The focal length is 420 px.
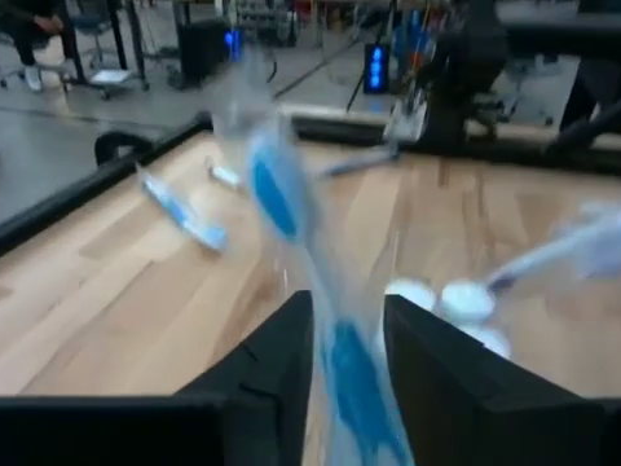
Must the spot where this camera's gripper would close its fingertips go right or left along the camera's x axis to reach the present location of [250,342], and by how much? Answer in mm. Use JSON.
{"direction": "left", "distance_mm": 21}

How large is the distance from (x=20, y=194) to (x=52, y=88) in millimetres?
2596

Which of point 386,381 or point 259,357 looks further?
point 386,381

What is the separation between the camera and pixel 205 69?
463.8cm

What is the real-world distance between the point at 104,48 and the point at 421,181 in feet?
17.12

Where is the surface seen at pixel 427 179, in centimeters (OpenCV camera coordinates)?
(14.4, -6.6, 51.7)

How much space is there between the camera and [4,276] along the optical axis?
341mm

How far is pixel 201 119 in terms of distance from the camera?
0.65 meters

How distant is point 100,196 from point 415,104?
1.408 feet

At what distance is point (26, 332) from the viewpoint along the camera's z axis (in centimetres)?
29.0

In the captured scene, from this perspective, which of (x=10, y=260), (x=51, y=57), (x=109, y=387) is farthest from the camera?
(x=51, y=57)

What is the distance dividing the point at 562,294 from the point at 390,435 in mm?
256

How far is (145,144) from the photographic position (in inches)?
21.23

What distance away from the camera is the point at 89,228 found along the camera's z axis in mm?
406

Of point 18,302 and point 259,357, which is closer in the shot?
point 259,357

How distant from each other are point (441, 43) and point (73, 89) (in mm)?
4828

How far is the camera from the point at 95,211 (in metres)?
0.44

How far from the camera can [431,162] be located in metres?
0.56

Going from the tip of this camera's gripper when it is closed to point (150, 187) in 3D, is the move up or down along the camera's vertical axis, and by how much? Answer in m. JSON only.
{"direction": "up", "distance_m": 0.072}

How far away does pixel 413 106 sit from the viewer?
596 millimetres

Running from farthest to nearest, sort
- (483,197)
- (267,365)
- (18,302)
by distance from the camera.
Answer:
(483,197)
(18,302)
(267,365)

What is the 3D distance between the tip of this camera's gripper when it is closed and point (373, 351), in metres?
0.04

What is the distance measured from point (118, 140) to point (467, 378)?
0.56 m

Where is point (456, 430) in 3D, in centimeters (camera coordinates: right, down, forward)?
(2.3, 3.1, 6.5)

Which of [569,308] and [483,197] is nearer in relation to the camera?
[569,308]

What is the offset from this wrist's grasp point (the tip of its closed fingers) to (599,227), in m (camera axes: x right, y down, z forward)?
(0.082, -0.022, 0.023)

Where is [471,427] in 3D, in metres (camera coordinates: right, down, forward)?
(0.023, 0.028, 0.060)
